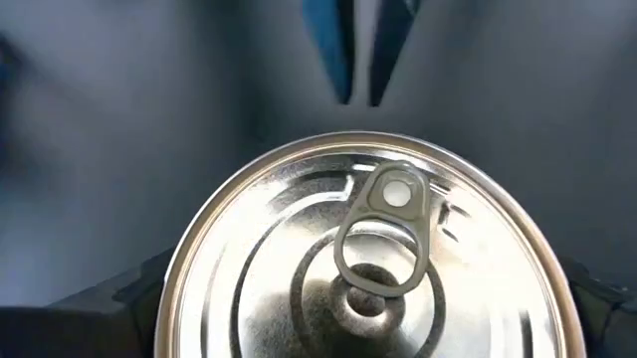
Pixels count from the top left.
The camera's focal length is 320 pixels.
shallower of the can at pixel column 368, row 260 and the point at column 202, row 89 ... can at pixel column 368, row 260
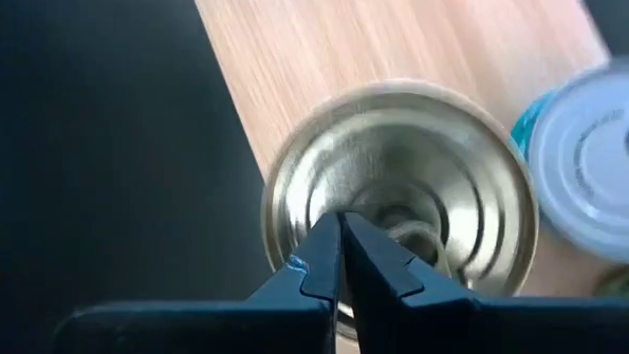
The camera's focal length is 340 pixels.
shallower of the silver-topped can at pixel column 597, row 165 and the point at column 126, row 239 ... silver-topped can at pixel column 597, row 165
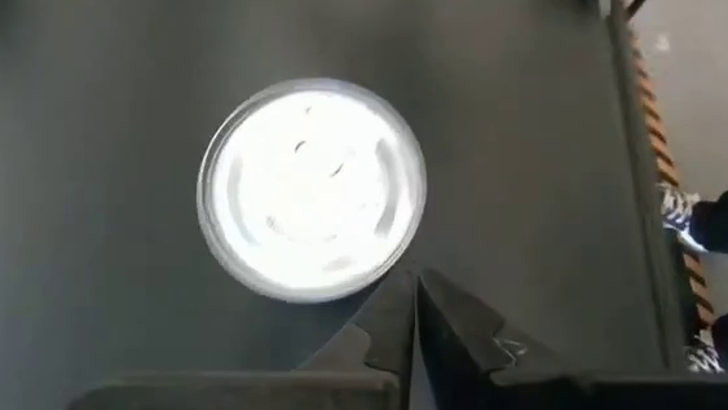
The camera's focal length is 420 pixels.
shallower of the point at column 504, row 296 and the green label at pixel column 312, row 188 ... green label at pixel column 312, row 188
